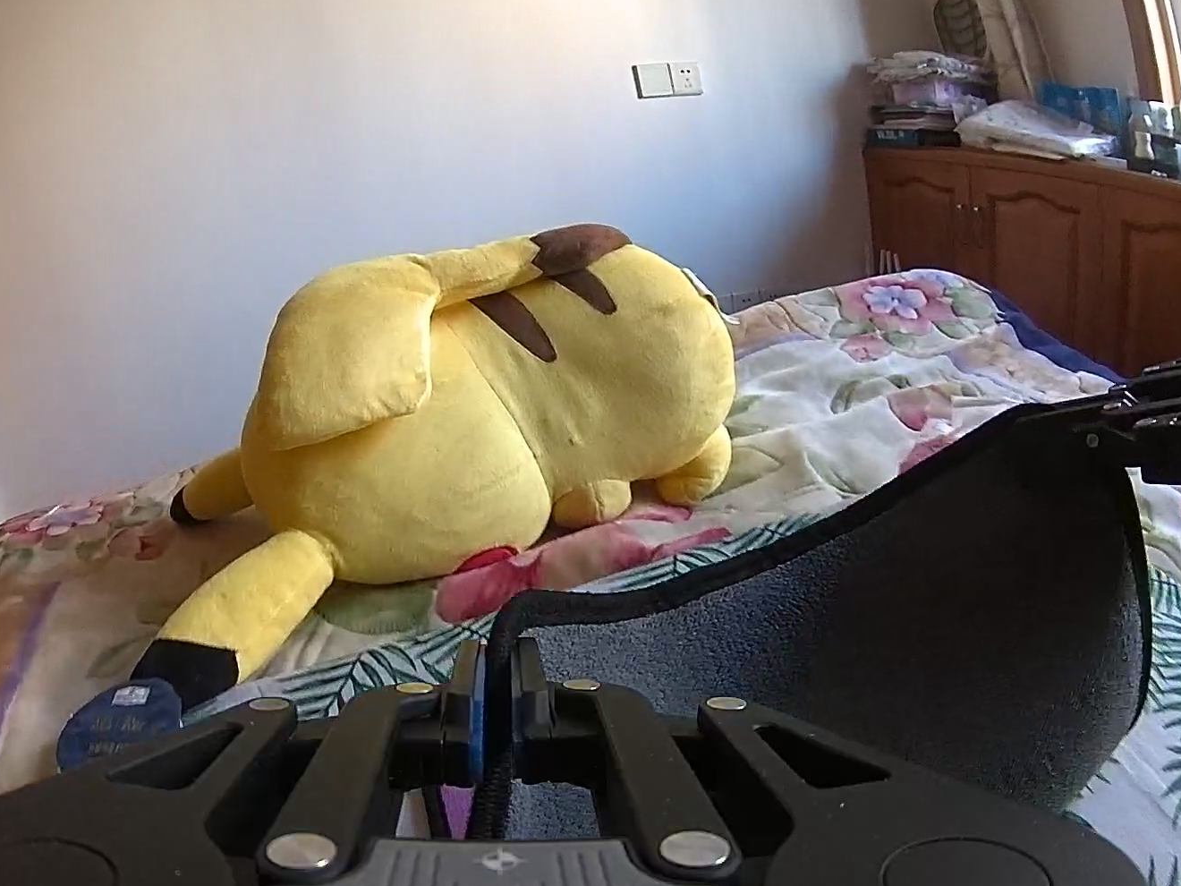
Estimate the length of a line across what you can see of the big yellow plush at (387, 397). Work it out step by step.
Actual span ~ 21.5 cm
Edges: (336, 269), (456, 567)
Span in pixels = sqrt((456 - 336)**2 + (567 - 269)**2) = 321 px
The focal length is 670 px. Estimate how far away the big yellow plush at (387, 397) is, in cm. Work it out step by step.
Distance from the camera = focal length * actual span / span in pixels = 670 * 21.5 / 321 = 44.9 cm
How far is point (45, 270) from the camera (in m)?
1.137
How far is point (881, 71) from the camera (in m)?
1.217
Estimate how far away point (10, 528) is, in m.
0.596
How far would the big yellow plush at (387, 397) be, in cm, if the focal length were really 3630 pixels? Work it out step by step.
Distance from the camera = focal length * actual span / span in pixels = 3630 * 21.5 / 321 = 243.1 cm
